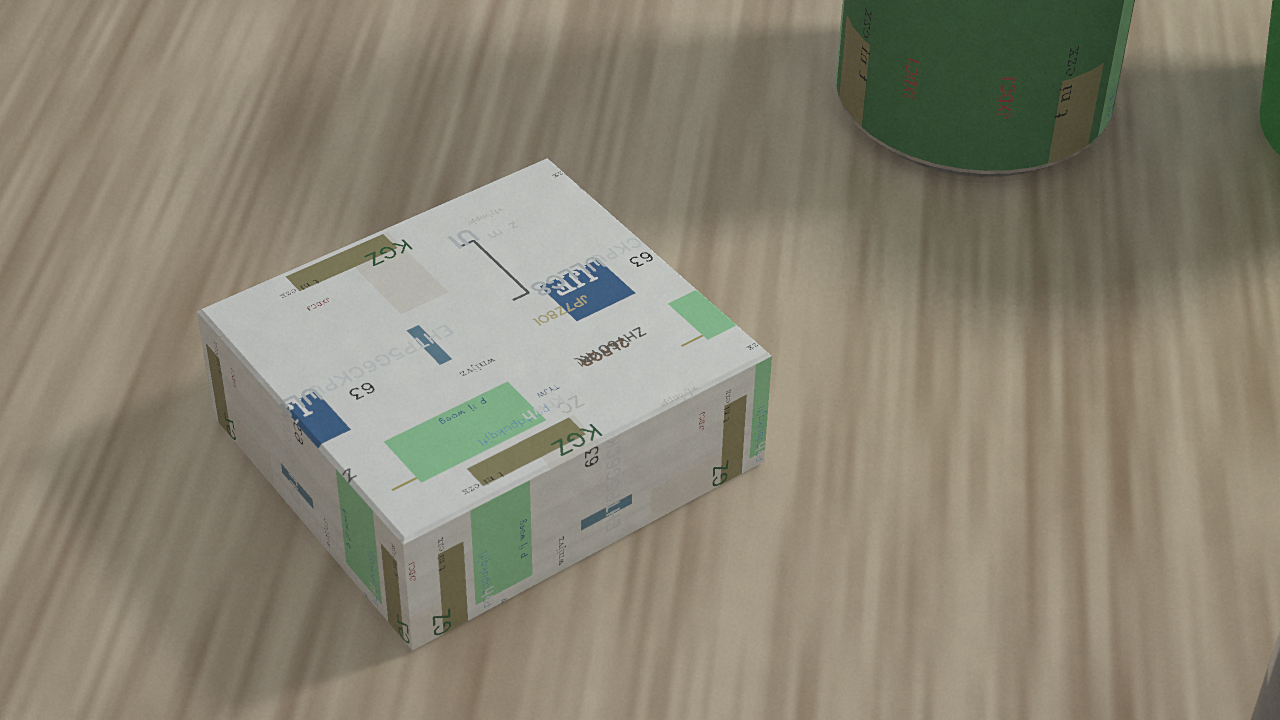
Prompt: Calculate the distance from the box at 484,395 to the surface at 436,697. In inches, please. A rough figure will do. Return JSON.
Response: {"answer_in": 2}

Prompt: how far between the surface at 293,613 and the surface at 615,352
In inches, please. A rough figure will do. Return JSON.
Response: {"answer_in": 3}

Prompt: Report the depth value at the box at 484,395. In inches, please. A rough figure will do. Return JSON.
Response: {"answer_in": 16}

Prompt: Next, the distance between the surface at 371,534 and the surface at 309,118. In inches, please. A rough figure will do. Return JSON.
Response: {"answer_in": 6}

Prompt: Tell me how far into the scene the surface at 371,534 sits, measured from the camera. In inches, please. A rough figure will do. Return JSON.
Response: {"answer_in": 16}

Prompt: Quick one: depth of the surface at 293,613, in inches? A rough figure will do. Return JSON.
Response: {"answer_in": 16}

